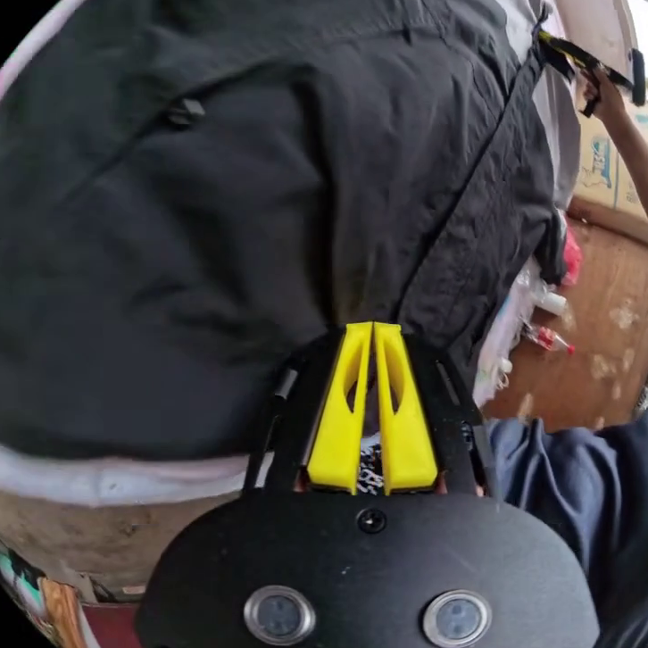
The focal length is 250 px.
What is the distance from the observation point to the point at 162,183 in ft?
0.29

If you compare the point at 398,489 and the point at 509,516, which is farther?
the point at 398,489

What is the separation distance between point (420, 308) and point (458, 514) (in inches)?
7.94

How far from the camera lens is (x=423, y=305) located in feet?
0.74

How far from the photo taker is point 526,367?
0.83 m

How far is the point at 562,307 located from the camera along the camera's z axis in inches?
27.63

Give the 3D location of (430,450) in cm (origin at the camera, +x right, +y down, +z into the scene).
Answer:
(3.0, 3.7, 6.3)

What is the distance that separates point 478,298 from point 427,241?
12.9cm

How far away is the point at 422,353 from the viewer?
98 mm

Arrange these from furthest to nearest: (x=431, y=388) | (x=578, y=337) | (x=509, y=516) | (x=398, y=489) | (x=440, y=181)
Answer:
1. (x=578, y=337)
2. (x=440, y=181)
3. (x=431, y=388)
4. (x=398, y=489)
5. (x=509, y=516)

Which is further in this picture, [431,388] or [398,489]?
[431,388]

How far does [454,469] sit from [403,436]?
0.72 inches

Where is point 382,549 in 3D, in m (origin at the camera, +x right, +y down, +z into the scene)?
(0.010, 0.046, 0.038)

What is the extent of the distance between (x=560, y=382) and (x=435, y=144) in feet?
3.62

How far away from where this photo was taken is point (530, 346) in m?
0.83

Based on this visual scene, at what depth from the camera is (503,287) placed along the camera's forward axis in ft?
0.98

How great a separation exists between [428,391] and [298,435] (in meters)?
0.05

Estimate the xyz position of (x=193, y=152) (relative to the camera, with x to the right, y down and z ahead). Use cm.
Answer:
(-5.9, -7.3, 8.7)

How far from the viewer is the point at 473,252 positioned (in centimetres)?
24.0

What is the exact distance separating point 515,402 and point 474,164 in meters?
1.07

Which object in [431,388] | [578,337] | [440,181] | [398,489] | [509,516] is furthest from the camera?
[578,337]

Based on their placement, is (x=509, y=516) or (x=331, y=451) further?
(x=331, y=451)

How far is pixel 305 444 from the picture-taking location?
0.226ft
